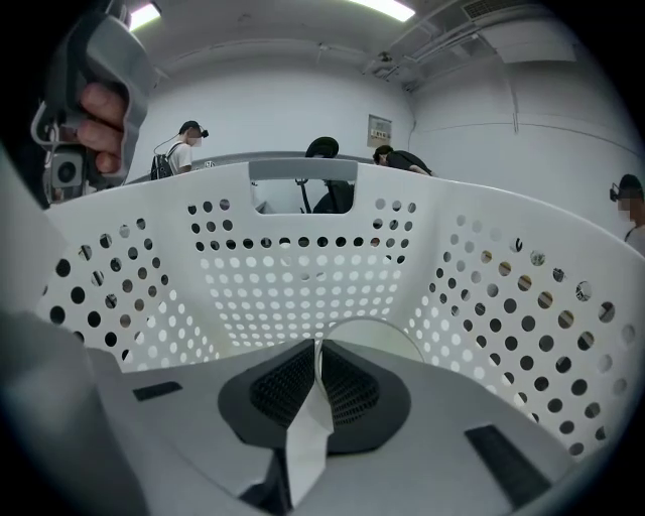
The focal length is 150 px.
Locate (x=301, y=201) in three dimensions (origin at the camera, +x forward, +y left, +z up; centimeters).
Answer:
(236.7, 27.9, 99.1)

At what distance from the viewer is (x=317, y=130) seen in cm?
183.6

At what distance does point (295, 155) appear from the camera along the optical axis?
1999 mm

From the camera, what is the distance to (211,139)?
60.69 inches

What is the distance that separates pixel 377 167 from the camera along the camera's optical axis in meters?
0.099

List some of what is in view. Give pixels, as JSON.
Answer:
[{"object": "basket", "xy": [303, 273]}]

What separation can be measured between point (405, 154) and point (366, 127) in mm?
1399

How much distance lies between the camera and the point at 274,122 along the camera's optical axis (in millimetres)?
1662

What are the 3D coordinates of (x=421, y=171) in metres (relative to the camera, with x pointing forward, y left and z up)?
(1.039, -0.876, 0.768)

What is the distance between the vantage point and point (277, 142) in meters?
1.814

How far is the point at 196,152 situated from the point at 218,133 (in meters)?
0.427

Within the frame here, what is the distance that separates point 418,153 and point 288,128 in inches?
86.80

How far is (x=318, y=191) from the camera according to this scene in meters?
2.346

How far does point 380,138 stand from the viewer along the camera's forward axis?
202.5 cm
